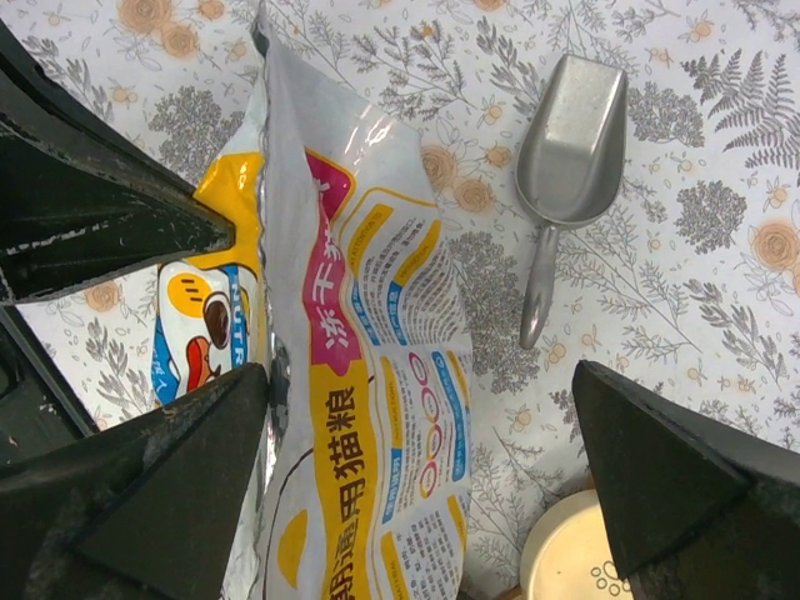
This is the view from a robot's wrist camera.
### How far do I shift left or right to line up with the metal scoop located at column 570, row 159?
It's 12.1 centimetres to the right.

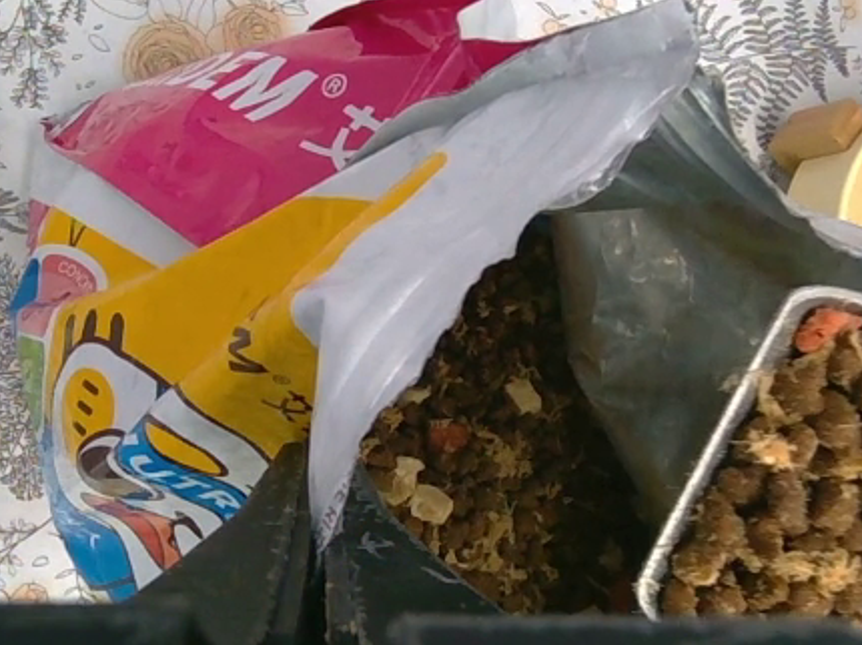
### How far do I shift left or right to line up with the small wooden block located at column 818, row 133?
It's 23.7 centimetres to the right.

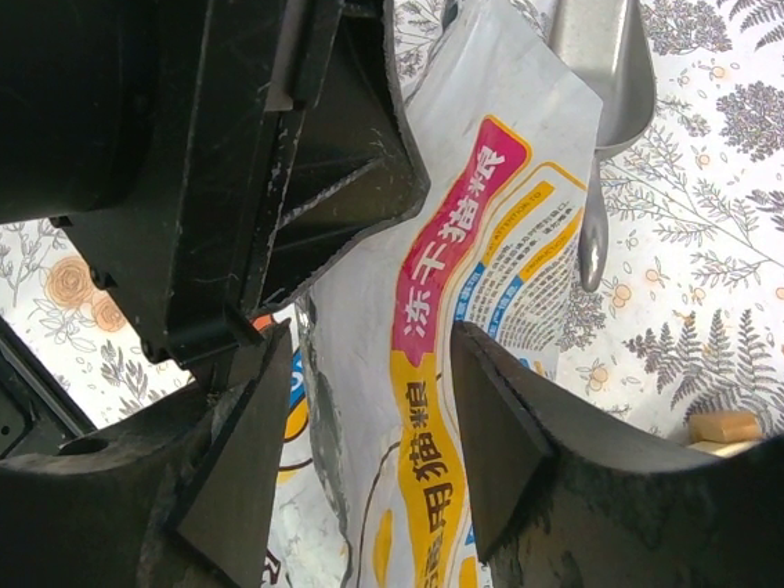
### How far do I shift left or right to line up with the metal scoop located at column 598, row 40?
It's 16.9 centimetres to the right.

